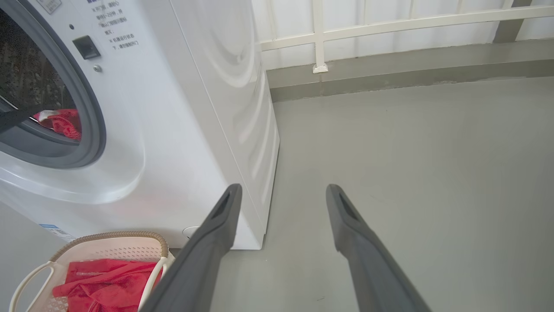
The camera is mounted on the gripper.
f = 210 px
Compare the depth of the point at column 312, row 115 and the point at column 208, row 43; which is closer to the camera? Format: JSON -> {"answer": "point at column 208, row 43"}
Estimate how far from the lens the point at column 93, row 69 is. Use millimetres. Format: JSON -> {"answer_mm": 234}
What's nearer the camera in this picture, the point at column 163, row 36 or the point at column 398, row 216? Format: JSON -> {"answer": "point at column 163, row 36"}
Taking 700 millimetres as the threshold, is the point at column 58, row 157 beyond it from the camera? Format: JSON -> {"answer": false}
